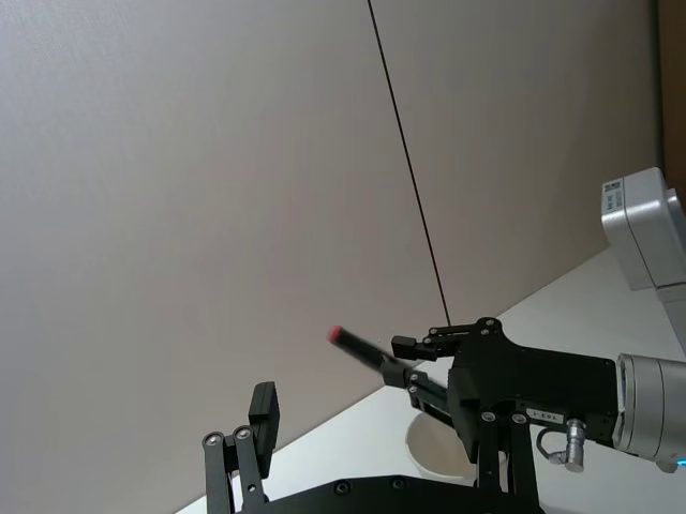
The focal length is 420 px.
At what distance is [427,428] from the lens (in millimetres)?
345

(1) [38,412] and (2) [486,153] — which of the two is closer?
(1) [38,412]

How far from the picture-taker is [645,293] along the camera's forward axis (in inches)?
24.36

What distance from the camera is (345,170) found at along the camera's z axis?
527 mm

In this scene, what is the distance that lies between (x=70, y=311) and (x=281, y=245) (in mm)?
224

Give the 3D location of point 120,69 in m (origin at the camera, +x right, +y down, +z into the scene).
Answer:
(-0.217, -0.176, 0.405)

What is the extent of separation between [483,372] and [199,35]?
0.42 metres

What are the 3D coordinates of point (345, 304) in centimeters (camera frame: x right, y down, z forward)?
(0.1, 7.0, 55.2)

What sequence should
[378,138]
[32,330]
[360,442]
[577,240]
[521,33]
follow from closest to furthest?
[32,330]
[360,442]
[378,138]
[521,33]
[577,240]

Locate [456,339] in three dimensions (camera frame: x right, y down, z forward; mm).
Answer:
(77, 62, 291)

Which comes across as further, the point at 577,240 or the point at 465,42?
the point at 577,240

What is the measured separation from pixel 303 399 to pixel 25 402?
0.963ft

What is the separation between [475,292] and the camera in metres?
0.65

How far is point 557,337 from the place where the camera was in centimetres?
58.3

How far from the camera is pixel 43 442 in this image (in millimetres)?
413

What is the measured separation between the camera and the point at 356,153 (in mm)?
531

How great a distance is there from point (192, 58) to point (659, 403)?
18.70 inches

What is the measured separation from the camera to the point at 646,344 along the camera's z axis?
0.52 m

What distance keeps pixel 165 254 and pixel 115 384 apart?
0.15m

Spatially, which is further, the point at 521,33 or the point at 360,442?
the point at 521,33

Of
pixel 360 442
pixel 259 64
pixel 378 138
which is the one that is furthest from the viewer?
pixel 378 138

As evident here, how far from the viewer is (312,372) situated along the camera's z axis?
541mm

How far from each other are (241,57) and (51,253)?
0.904ft
